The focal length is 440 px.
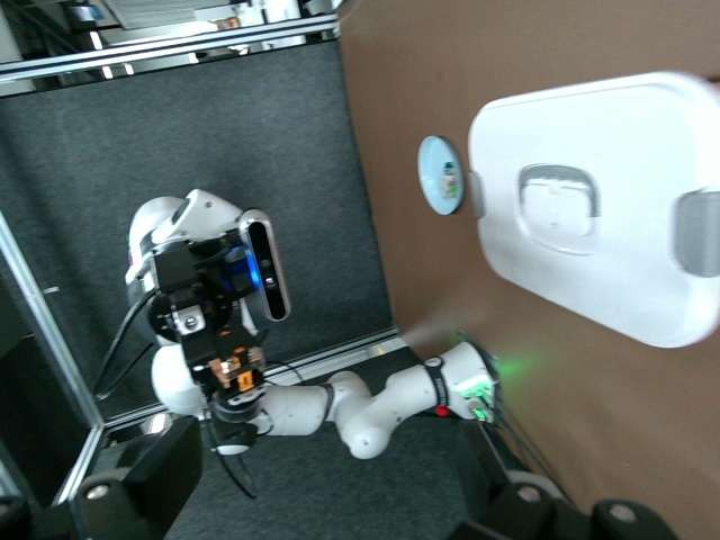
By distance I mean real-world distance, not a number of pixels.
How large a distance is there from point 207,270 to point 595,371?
0.64 m

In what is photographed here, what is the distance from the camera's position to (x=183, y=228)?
411mm

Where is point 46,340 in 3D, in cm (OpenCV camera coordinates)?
(-108.7, 23.4, 148.2)

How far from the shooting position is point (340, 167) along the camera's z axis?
164.6 centimetres

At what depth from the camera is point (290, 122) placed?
156.9 cm

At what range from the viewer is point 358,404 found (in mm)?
1023

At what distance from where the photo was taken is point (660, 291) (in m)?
0.37

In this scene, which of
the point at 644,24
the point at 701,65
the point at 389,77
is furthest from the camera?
the point at 389,77

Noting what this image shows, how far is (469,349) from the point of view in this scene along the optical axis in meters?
1.12

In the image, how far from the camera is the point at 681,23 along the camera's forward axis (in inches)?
17.35

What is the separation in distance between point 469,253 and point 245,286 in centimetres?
71.4

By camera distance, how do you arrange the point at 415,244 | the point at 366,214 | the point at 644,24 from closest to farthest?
1. the point at 644,24
2. the point at 415,244
3. the point at 366,214

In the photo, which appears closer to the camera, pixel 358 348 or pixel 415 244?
pixel 415 244

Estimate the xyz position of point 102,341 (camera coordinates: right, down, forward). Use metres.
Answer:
(-0.954, 0.255, 1.586)

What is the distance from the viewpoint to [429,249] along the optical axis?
1244mm

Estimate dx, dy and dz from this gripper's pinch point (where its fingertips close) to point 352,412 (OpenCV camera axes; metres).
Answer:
(-0.013, 0.265, 0.843)

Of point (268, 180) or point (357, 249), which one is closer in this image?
point (268, 180)

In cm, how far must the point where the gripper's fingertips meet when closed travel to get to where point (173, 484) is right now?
5.8

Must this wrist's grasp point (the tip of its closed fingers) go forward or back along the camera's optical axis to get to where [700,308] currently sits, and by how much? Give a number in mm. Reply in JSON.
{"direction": "forward", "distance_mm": 181}

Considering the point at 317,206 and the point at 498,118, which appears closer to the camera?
the point at 498,118

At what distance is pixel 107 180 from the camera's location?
58.54 inches

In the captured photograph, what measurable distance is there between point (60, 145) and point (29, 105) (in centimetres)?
13.9

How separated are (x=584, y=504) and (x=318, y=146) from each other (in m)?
1.34

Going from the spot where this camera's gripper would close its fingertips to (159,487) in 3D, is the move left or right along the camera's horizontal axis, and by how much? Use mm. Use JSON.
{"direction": "left", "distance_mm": 44}

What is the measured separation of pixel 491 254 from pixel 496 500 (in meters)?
0.55

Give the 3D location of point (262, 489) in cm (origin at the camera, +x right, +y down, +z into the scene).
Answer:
(-27.6, 60.0, 119.2)

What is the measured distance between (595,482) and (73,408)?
5.526 feet
